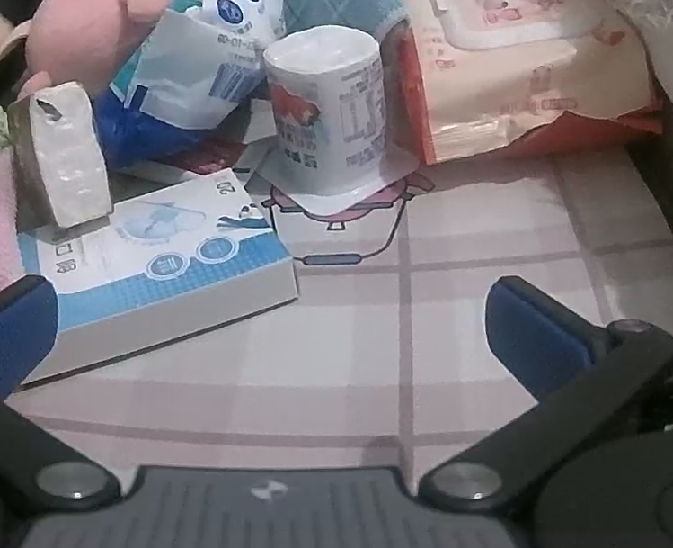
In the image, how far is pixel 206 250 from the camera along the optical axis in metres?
0.25

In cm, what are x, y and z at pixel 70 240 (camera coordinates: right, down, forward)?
(-10.5, -1.1, 25.2)

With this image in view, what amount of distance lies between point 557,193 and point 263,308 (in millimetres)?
135

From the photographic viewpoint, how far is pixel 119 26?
0.36m

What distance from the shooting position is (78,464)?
0.07 m

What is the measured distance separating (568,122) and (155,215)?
0.580 feet

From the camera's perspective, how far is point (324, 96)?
0.874 feet

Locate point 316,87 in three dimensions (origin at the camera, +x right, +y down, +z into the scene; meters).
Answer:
(-0.007, -0.075, 0.264)

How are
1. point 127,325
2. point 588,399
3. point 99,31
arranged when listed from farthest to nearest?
point 99,31 → point 127,325 → point 588,399

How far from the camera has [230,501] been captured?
65 mm

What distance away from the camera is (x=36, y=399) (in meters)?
0.23

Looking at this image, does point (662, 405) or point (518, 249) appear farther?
point (518, 249)

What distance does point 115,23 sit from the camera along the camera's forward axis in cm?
35.9

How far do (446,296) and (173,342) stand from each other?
10.0cm

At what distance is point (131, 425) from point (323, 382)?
6.5 centimetres

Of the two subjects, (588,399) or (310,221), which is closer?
(588,399)

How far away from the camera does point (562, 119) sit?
0.27 meters
